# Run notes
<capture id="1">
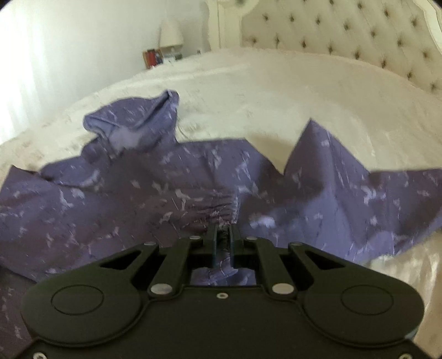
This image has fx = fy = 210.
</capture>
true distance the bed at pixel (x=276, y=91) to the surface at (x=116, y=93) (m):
0.555
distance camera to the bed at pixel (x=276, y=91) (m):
0.522
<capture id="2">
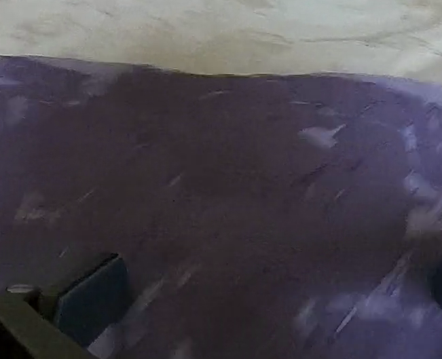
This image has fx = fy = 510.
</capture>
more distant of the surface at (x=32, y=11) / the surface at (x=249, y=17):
surface at (x=32, y=11)
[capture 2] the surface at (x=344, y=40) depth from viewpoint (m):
0.329
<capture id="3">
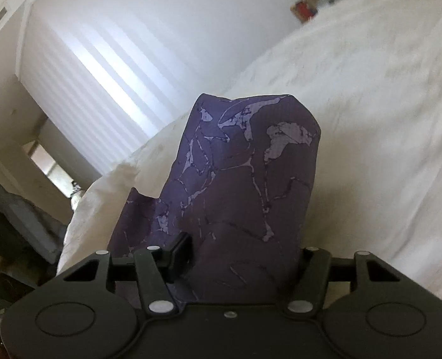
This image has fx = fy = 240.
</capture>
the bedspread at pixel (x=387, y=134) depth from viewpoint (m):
0.186
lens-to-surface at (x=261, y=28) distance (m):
1.330
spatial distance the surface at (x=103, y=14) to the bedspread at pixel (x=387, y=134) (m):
1.656
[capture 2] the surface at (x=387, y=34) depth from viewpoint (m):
0.325
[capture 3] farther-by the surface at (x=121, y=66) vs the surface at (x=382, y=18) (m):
0.923
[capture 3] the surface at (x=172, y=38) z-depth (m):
1.269
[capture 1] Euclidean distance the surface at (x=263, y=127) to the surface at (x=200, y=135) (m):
0.120
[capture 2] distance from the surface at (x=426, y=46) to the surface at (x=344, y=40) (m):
0.056
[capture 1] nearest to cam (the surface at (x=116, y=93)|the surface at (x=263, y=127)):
surface at (x=263, y=127)
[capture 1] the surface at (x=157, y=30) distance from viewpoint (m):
1.257
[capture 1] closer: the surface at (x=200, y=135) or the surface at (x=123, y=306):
surface at (x=123, y=306)
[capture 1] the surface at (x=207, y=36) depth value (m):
1.206
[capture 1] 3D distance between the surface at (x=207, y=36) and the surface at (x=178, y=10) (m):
0.375
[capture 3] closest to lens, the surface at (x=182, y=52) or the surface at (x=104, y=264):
surface at (x=104, y=264)
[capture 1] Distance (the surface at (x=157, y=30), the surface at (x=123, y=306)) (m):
1.821
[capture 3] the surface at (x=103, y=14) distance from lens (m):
1.106
